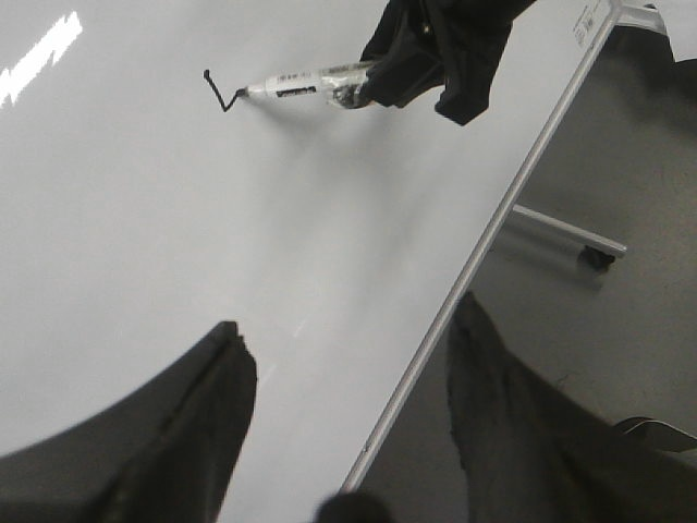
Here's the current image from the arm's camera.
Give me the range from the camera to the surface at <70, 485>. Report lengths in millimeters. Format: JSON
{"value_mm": 61}

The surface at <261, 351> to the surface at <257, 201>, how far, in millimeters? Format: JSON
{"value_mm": 112}

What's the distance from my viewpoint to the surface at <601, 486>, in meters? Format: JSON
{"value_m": 0.064}

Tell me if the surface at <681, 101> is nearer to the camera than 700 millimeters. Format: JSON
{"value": false}

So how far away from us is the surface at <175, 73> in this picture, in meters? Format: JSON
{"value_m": 0.344}

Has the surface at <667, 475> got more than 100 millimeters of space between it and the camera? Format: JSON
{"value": false}

